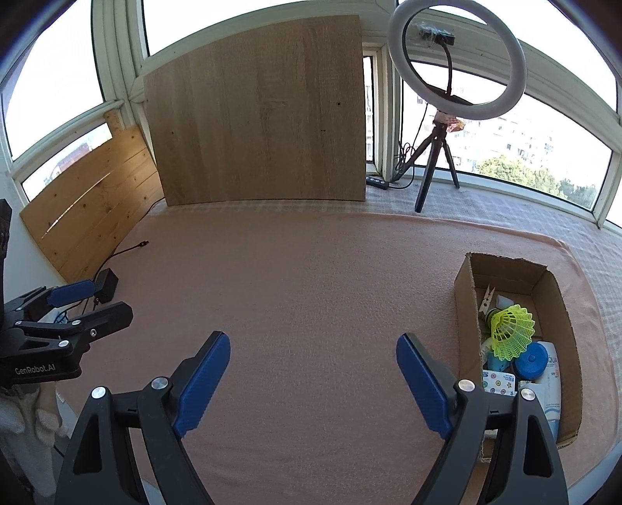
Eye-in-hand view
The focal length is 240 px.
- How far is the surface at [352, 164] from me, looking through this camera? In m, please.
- 0.442 metres
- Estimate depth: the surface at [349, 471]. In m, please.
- 0.176 metres
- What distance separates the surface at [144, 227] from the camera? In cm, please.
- 53.5 centimetres
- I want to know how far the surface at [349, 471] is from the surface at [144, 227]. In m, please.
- 0.692 metres
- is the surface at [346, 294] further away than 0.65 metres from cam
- no
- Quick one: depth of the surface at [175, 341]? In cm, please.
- 29.9 centimetres
